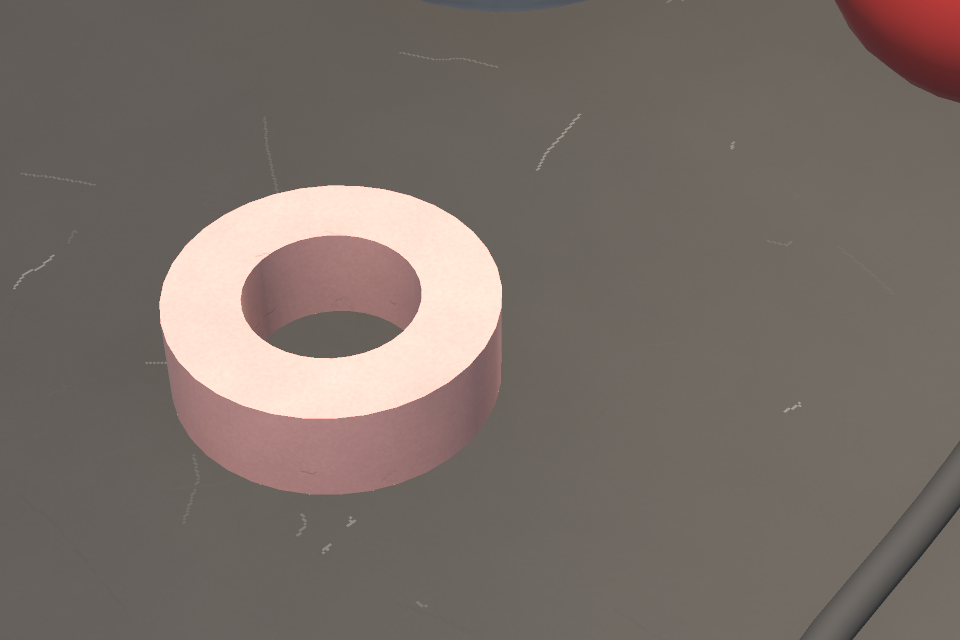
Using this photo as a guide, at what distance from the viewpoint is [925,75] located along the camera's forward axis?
0.395 m

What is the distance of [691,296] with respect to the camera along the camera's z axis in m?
0.374

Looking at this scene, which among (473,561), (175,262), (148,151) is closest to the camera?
(473,561)

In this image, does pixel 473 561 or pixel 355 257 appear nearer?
pixel 473 561

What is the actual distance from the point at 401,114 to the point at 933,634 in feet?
0.537

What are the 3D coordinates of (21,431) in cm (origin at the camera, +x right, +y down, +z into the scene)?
(-8.2, 2.0, 34.9)

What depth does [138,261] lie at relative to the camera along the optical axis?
38.1 cm

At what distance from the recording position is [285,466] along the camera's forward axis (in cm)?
33.4

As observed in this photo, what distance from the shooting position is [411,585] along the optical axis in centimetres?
32.3

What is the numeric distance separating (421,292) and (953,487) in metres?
0.098

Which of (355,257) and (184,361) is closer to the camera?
(184,361)

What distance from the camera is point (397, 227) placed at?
359mm

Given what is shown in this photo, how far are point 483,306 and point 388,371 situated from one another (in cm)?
2.3

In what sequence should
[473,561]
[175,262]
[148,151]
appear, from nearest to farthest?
[473,561] < [175,262] < [148,151]

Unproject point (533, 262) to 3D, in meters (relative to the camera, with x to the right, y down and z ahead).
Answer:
(0.010, -0.011, 0.381)

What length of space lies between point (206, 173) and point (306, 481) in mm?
91

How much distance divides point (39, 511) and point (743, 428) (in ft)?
0.406

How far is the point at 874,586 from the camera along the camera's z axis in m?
0.315

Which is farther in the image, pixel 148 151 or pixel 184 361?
pixel 148 151

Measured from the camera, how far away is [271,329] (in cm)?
36.6

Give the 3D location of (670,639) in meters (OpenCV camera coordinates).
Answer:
(0.031, 0.051, 0.315)

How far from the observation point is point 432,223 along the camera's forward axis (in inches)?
14.18
